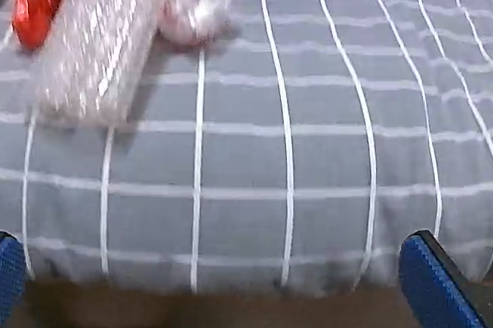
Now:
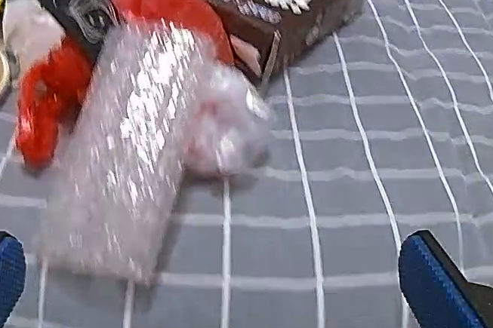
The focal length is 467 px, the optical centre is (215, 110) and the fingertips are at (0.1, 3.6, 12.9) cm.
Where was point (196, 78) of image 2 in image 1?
out of view
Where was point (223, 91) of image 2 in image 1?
out of view
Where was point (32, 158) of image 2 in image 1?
[25, 39]
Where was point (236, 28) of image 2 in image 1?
out of view
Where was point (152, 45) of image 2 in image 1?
out of view
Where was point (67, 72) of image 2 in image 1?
out of view
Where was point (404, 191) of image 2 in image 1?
[369, 63]
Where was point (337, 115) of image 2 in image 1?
[306, 5]
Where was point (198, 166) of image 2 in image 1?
[173, 32]
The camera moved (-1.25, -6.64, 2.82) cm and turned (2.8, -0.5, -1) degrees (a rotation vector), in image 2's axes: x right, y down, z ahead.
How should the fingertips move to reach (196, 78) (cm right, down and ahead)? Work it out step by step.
Same point in image 1: out of view, so can't triangulate
Depth by eye ≈ 24.3 cm
Right of the camera = (x - centre x) · depth / focal length = (196 - 215) · 24.3 / 467 = -1.0 cm
Down from the camera = (y - centre y) · depth / focal length = (78 - 110) · 24.3 / 467 = -1.7 cm
From the fingertips = (right, down, depth) - fingertips = (-1.0, -1.7, 24.3) - (0.1, 3.6, 12.9) = (-1.1, -5.3, 11.4) cm
Between the fingers? no
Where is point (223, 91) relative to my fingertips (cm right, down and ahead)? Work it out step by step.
Same point in image 1: out of view, so can't triangulate
Depth by eye ≈ 26.1 cm
Right of the camera = (x - centre x) · depth / focal length = (223 - 215) · 26.1 / 467 = 0.4 cm
Down from the camera = (y - centre y) · depth / focal length = (91 - 110) · 26.1 / 467 = -1.1 cm
From the fingertips = (right, down, depth) - fingertips = (0.4, -1.1, 26.1) - (0.1, 3.6, 12.9) = (0.3, -4.7, 13.2) cm
Between the fingers? no
